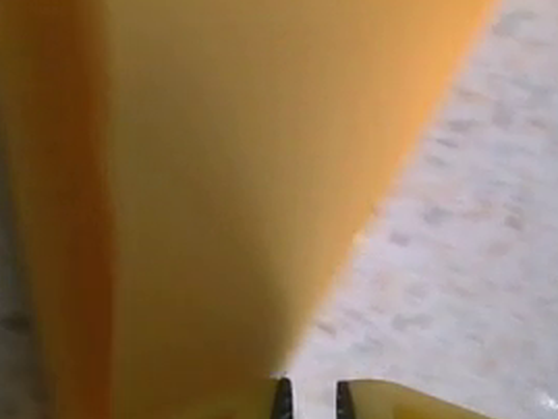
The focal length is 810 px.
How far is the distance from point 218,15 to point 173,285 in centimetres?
3.0

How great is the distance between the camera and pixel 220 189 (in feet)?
0.28

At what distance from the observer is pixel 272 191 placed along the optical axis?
9.2cm

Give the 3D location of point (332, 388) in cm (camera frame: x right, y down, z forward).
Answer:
(0.8, 2.7, 12.6)

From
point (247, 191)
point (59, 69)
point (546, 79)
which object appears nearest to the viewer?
point (59, 69)

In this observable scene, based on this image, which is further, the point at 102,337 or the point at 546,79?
the point at 546,79

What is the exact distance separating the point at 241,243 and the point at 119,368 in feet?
0.06

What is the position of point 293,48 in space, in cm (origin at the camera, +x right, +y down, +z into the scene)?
(0.2, -1.7, 8.4)

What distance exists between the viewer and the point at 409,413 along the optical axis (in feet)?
0.27

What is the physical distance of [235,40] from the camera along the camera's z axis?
78 millimetres

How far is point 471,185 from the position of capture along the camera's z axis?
0.415 feet

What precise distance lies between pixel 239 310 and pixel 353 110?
0.090 feet

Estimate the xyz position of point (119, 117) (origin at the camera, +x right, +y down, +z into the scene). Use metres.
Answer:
(-0.014, -0.008, 0.073)

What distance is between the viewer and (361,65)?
3.65 inches

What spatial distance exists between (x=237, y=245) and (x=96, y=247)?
0.75 inches

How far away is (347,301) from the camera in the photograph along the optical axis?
0.384 ft

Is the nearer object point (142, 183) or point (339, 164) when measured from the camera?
point (142, 183)

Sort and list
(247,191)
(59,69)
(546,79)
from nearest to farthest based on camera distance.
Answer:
(59,69) < (247,191) < (546,79)

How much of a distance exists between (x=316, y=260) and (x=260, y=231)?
13 mm

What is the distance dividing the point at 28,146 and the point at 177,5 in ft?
0.06

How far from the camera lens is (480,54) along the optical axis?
111mm

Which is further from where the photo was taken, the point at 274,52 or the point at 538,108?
the point at 538,108

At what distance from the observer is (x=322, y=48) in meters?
0.09
